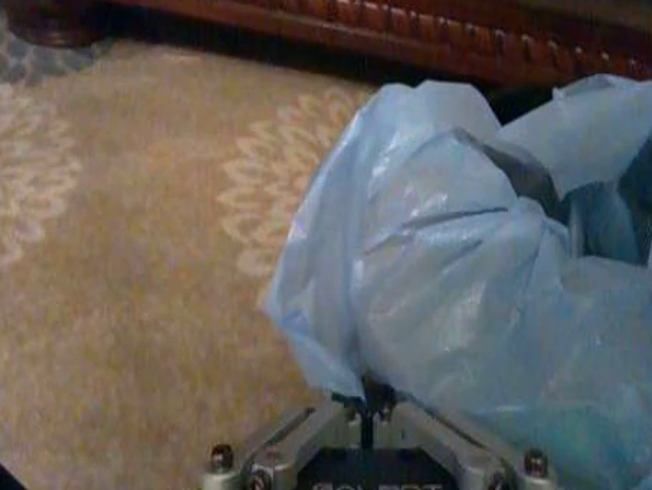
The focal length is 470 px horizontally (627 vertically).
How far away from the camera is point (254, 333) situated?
47.6cm

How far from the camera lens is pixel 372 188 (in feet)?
0.590

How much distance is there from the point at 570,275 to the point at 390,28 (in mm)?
557

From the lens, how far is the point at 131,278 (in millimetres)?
495

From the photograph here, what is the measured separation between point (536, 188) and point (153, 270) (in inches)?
16.05

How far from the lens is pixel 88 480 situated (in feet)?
1.233

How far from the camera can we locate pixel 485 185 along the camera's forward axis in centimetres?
17.1

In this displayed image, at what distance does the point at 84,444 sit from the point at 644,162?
0.422m

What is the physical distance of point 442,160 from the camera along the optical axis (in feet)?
0.576

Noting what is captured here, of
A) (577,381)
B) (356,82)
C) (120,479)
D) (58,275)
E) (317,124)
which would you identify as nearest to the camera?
(577,381)

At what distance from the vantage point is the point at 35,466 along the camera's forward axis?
14.82 inches

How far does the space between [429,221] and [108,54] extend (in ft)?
2.353

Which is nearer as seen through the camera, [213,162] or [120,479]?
[120,479]

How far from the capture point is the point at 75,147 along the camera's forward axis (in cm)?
60.3

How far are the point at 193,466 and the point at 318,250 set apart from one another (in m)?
0.266

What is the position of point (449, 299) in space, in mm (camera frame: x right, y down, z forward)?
(43, 14, 160)

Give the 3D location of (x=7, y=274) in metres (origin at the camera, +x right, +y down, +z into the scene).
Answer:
(-0.319, 0.022, 0.477)

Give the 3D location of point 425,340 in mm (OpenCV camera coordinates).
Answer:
(34, 24, 159)

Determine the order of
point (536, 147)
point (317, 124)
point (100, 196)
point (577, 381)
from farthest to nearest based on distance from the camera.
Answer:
point (317, 124)
point (100, 196)
point (536, 147)
point (577, 381)

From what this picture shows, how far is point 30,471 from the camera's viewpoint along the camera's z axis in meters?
0.374

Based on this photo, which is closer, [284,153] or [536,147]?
[536,147]

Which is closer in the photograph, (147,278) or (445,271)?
(445,271)

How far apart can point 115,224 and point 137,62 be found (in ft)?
0.929
